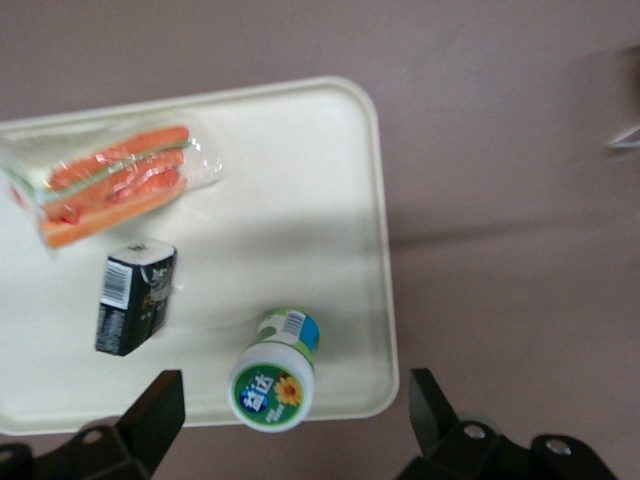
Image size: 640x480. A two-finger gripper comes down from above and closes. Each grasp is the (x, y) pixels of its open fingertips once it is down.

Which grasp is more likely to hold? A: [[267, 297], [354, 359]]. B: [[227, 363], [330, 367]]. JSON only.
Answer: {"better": "B", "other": "slips"}

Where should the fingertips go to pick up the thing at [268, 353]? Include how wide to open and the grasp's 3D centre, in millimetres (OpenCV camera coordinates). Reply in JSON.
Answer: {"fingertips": [[226, 350], [329, 386]], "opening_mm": 76, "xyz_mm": [-32, 89, 268]}

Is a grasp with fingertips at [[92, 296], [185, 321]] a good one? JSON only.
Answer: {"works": true}

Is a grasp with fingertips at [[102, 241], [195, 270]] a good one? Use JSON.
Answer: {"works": false, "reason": "blocked"}

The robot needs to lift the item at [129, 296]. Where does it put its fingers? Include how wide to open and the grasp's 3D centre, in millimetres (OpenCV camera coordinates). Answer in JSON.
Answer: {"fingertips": [[94, 280], [187, 313]], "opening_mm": 77, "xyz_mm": [-141, 43, 295]}

